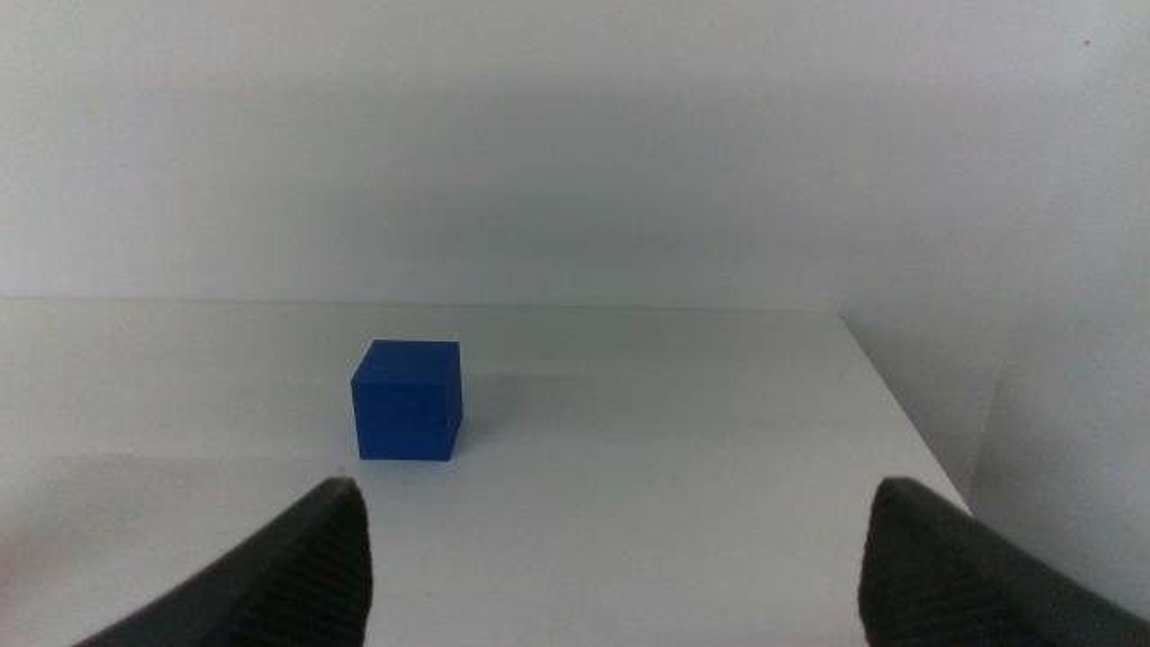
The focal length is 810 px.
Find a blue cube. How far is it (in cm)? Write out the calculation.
Position in the image: (405, 380)
Edges: (406, 342), (406, 459)
Span in pixels = 459 − 342 = 117 px
Actual span ≈ 6.8 cm
Depth = focal length × actual span ÷ span in pixels = 810 × 6.8 ÷ 117 = 47.1 cm
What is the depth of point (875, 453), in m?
0.472
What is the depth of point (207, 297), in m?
0.659
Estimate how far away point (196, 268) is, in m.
0.648
